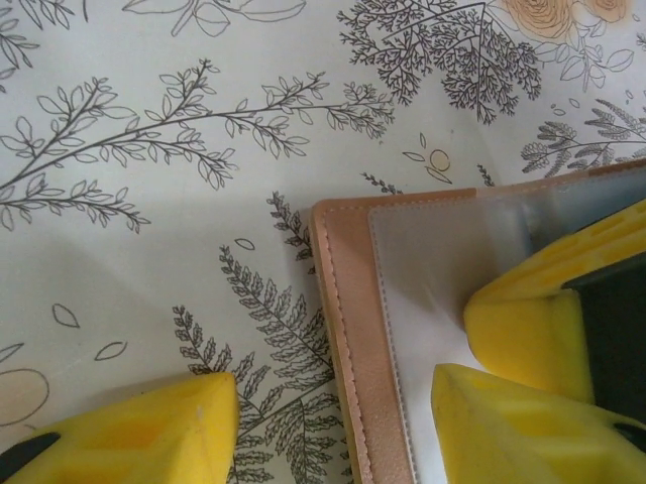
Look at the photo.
Seen from the camera, the card holder at (353, 303) lies at a depth of 0.104 m.
Measured from the camera, point (310, 426) is 0.101 m away.
From the camera, point (453, 105) is more distant than point (176, 43) by 0.029 m.
Measured from the camera, point (74, 113) is 0.092 m away.
The camera is separated from point (311, 109) by 0.114 m.
The depth of point (247, 225) is 0.103 m.
The camera depth at point (455, 53) is 0.136 m.
The direct distance between point (455, 53) and point (247, 225) works out to 0.095 m.
